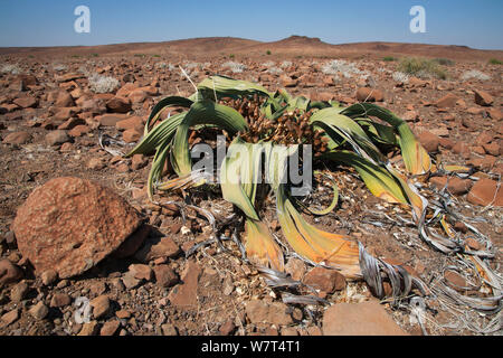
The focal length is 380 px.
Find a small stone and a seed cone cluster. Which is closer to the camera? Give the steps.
Small stone: pixel (359, 320), depth ≈ 87.8 cm
Seed cone cluster: pixel (277, 128), depth ≈ 127.3 cm
Comparison: 87.8 < 127.3
Closer: small stone
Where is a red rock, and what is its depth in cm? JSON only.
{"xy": [72, 225], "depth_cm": 91.6}
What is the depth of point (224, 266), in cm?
102.1
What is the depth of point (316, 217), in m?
1.201
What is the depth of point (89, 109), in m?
1.792
